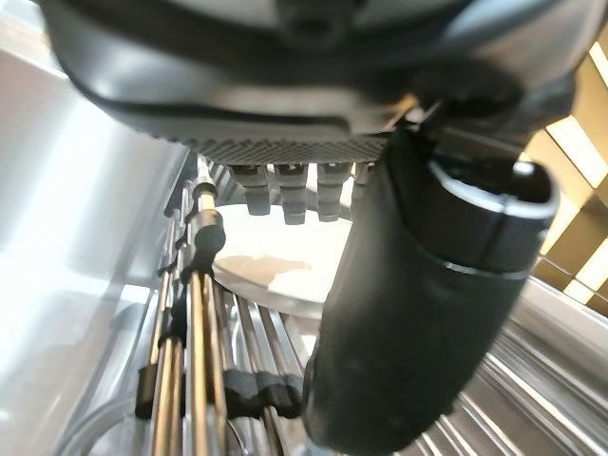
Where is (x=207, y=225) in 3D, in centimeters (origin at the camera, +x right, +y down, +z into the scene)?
(-5.3, -0.7, 14.1)

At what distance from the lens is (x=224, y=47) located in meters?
0.04

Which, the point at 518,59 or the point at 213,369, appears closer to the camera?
the point at 518,59

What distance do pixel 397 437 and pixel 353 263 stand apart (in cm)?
5.5

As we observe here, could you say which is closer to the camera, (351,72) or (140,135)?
(351,72)

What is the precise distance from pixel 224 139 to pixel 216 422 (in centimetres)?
7.5

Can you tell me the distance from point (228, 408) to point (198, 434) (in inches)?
0.81

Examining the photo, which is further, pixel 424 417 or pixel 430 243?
pixel 424 417

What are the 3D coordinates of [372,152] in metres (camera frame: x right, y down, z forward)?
(0.014, -0.022, 0.071)

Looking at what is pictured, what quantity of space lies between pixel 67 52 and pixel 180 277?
0.10 metres

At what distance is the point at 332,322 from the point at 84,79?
0.228ft

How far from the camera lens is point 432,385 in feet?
0.22

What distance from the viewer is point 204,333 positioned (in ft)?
0.35

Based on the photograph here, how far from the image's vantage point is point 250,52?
0.152 feet

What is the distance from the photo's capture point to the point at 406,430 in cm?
7.9

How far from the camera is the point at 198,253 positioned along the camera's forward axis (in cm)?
13.6

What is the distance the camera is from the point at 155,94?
50 mm

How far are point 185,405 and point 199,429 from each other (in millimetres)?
11

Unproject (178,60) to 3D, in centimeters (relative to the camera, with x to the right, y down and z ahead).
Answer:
(-2.2, -2.9, 4.6)

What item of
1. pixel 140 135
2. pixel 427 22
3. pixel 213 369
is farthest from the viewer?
pixel 140 135

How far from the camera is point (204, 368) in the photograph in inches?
3.73

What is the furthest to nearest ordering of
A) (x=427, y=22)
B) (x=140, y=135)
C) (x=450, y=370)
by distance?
(x=140, y=135) → (x=450, y=370) → (x=427, y=22)

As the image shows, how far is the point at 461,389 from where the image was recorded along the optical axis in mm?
69
